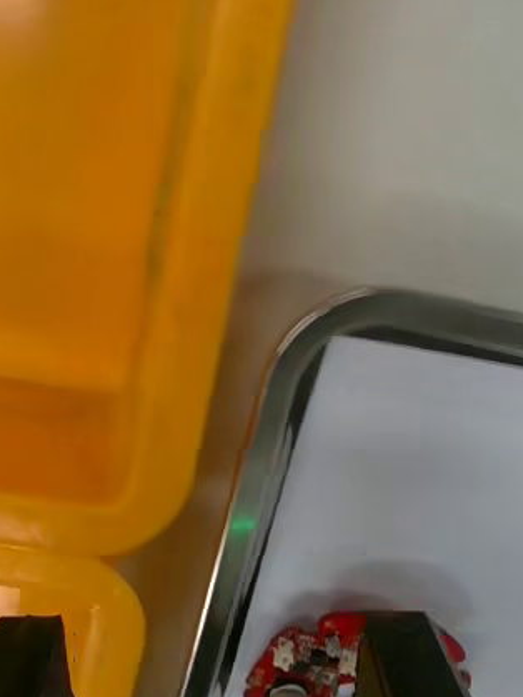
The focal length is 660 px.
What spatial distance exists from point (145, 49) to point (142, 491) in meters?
0.134

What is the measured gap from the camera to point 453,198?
22.8 cm

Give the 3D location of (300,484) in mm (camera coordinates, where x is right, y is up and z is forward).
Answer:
(15, -52, 254)

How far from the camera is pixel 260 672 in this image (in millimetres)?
276

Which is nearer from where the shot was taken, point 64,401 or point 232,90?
point 232,90

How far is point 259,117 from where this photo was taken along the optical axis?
14.7 centimetres

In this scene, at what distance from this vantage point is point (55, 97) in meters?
0.199

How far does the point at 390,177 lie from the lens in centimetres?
22.3

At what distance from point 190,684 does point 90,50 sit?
9.11 inches

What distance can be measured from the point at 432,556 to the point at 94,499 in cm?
15.6

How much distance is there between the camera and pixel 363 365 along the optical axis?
240mm

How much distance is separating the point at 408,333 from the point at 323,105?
0.269 ft

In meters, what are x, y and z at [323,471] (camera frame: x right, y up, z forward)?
(0.023, -0.047, 0.254)

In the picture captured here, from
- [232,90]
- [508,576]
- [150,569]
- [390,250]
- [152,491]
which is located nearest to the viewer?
[232,90]

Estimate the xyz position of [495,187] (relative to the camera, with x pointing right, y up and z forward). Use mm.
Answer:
(80, 56, 229)

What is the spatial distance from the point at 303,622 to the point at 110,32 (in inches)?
9.26

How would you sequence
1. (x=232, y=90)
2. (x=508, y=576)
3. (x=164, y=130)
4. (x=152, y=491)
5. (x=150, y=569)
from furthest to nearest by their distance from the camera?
(x=508, y=576)
(x=150, y=569)
(x=164, y=130)
(x=152, y=491)
(x=232, y=90)

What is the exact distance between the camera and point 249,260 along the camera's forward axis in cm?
22.5

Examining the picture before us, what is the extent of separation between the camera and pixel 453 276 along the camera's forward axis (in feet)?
0.779

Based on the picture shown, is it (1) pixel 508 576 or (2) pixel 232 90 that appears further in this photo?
(1) pixel 508 576

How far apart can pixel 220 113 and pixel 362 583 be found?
20.4 cm

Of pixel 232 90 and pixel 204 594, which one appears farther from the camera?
pixel 204 594

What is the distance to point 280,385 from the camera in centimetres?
21.3
